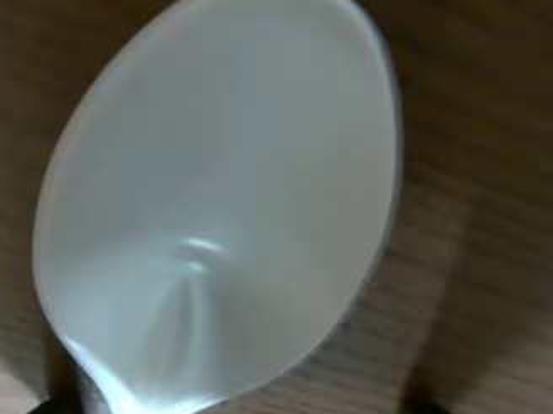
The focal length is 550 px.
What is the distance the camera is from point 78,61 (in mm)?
62

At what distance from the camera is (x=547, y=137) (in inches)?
2.75

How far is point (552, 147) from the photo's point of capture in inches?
2.78

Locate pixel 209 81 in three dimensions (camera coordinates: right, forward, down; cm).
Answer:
(-0.7, 6.1, -1.4)

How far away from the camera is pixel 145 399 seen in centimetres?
8.0

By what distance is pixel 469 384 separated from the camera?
9.2cm

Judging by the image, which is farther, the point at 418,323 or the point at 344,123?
the point at 418,323

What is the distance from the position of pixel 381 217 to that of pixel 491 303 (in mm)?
25

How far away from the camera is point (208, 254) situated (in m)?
0.072

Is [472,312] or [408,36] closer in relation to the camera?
[408,36]

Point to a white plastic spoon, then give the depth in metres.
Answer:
(221, 219), 0.069 metres

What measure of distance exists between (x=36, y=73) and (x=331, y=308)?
0.049 metres

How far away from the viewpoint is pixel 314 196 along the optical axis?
68 millimetres

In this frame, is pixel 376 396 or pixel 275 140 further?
pixel 376 396

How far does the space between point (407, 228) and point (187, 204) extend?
0.030 meters

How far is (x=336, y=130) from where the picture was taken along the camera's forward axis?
2.54 inches

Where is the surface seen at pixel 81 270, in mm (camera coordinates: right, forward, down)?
(-26, 70, 8)
